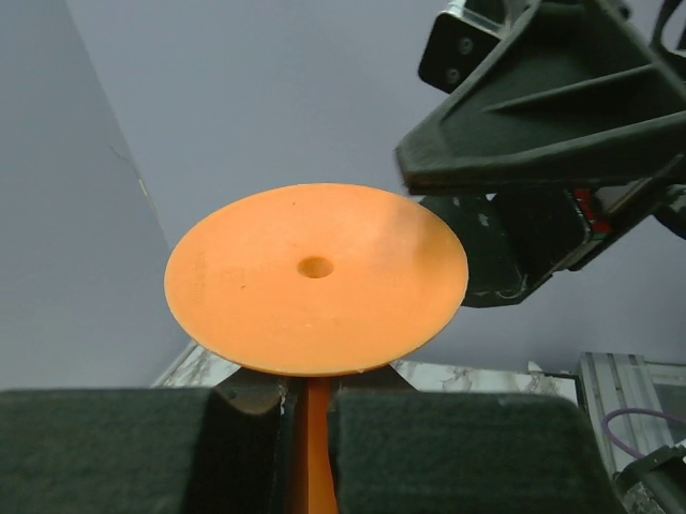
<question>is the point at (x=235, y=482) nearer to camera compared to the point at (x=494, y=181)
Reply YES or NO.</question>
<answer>YES</answer>
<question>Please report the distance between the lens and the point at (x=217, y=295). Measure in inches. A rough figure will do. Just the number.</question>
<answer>4</answer>
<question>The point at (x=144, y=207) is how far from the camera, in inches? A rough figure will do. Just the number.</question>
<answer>31</answer>
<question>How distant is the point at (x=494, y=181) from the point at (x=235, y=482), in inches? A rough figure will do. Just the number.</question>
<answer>4</answer>
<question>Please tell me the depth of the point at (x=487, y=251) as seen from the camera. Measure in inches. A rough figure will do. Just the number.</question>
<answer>7</answer>
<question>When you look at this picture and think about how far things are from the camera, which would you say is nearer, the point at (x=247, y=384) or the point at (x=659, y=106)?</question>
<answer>point at (x=247, y=384)</answer>
